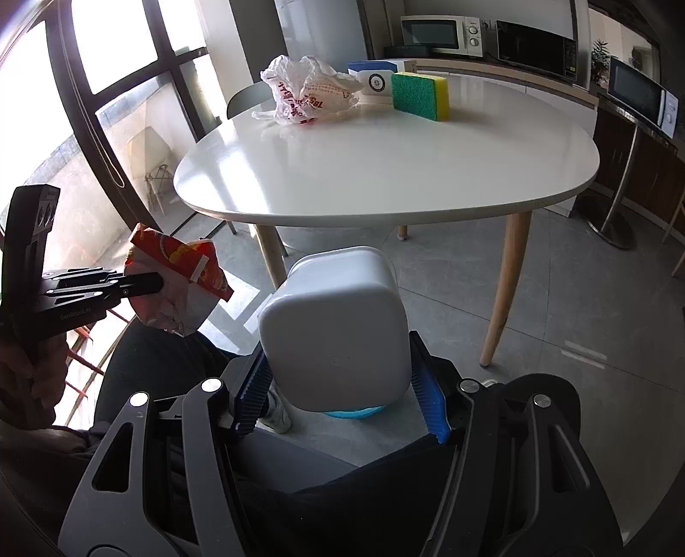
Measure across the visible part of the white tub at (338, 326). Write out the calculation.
True size: about 5.4 cm
Opposite edges: (261, 345), (407, 319)
Size in the image = sqrt((407 - 261)^2 + (345 - 319)^2) = 148 px
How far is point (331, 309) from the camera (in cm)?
8.8
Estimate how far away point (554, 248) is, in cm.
96.9
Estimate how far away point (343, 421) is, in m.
0.718
